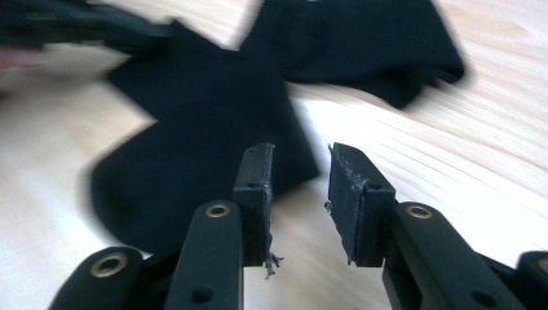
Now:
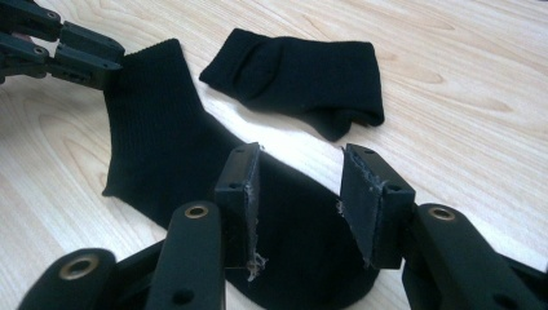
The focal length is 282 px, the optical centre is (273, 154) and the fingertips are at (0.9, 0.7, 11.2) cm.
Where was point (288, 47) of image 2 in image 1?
[334, 7]
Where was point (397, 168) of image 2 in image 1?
[484, 136]
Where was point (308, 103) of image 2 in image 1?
[368, 68]
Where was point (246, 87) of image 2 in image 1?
[292, 56]
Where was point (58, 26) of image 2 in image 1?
out of view
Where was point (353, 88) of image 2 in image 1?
[422, 45]
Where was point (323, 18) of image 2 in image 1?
out of view
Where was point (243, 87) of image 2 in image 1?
[289, 55]
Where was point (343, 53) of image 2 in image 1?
[399, 9]
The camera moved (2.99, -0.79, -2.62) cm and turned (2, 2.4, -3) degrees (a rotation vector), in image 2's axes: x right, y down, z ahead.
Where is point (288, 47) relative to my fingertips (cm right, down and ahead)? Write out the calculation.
Match in image 1: (334, 7)
Lens distortion: small
Without the rotation = (334, 7) rotated by (-2, -2.4, 3) degrees = (328, 23)
Disparity in x = 328 - 288 = 40 px
Pixels from centre = 328 - 273 = 55 px
Depth = (focal length * move right - pixels from centre * move ahead) / disparity = (282 * 2.99 - 55 * (-2.62)) / 40 = (843.18 - (-144.1)) / 40 = 987.28 / 40 = 24.7 cm
Right of the camera = (x - centre x) * depth / focal length = (288 - 273) * 24.7 / 282 = 1.3 cm
Down from the camera = (y - centre y) * depth / focal length = (47 - 154) * 24.7 / 282 = -9.4 cm
Offset = (right, down, depth) - fingertips = (1.3, -9.4, 24.7) - (0.9, 0.7, 11.2) = (0.4, -10.1, 13.5) cm
Would closing now pinch that exact spot? no
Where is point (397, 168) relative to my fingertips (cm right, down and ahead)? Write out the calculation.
Match in image 1: (484, 136)
Lens distortion: small
Without the rotation = (484, 136) rotated by (-2, -2.4, 3) degrees = (466, 157)
Disparity in x = 466 - 397 = 69 px
Pixels from centre = 466 - 273 = 193 px
Depth = (focal length * move right - pixels from centre * move ahead) / disparity = (282 * 2.99 - 193 * (-2.62)) / 69 = (843.18 - (-505.66)) / 69 = 1348.84 / 69 = 19.5 cm
Right of the camera = (x - centre x) * depth / focal length = (397 - 273) * 19.5 / 282 = 8.6 cm
Down from the camera = (y - centre y) * depth / focal length = (168 - 154) * 19.5 / 282 = 1.0 cm
Offset = (right, down, depth) - fingertips = (8.6, 1.0, 19.5) - (0.9, 0.7, 11.2) = (7.7, 0.3, 8.3) cm
Would closing now pinch that exact spot? no
